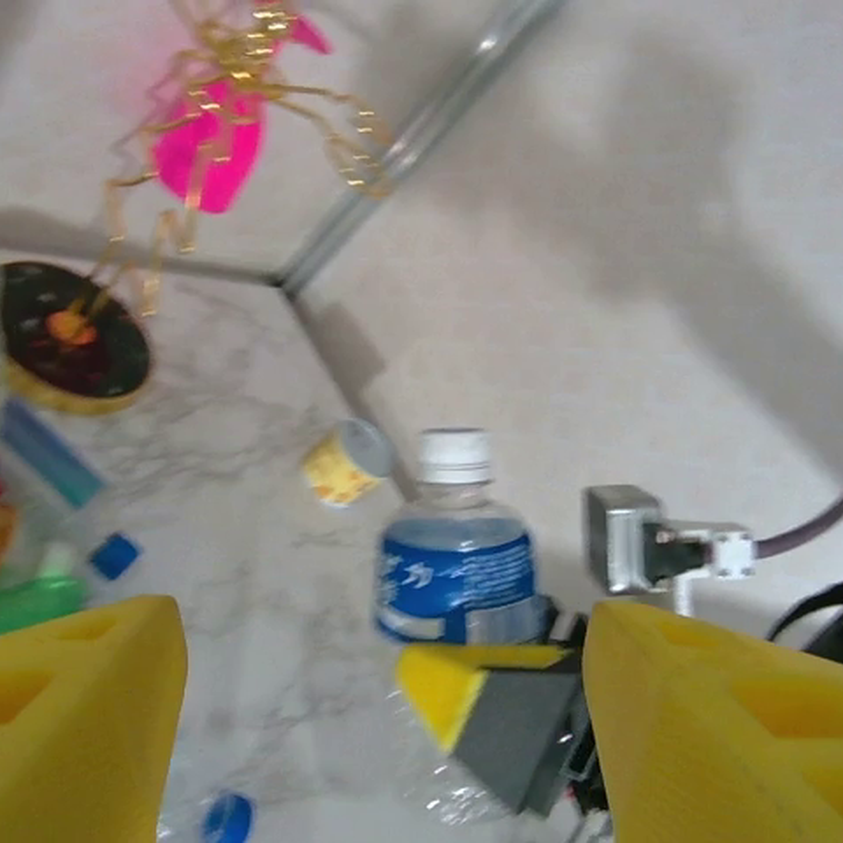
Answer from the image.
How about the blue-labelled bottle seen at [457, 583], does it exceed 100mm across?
no
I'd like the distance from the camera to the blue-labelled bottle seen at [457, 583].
About 27.2cm from the camera.
